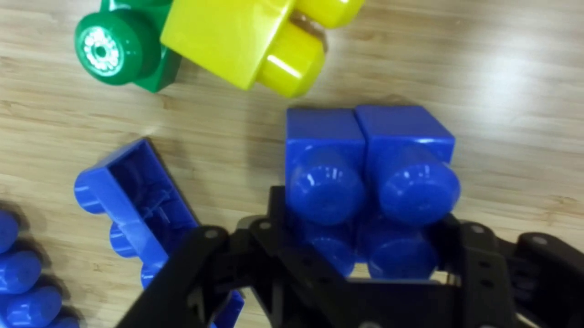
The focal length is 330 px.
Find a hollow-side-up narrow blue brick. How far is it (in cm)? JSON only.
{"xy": [150, 200], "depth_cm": 17.6}
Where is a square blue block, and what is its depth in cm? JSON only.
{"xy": [326, 182], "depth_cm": 12.3}
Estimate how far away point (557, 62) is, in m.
0.14
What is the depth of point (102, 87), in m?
0.17
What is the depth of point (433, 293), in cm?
9.2
